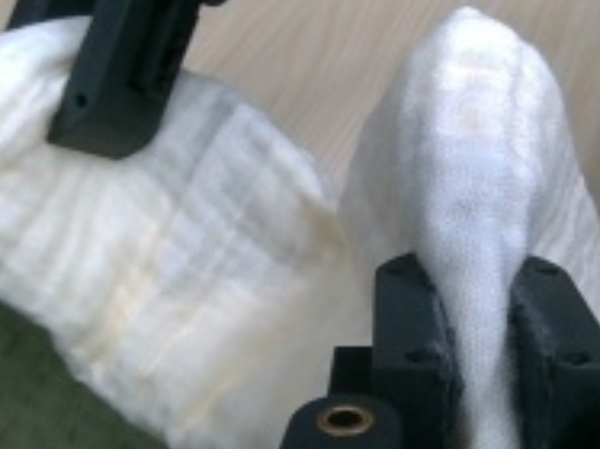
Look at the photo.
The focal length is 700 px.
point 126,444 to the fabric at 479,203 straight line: 26.3 centimetres
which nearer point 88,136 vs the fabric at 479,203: The fabric at 479,203
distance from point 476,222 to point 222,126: 9.1 centimetres
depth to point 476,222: 9.7 centimetres
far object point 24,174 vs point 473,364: Point 24,174
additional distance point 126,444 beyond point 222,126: 14.4 centimetres
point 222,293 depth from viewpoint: 16.9 centimetres
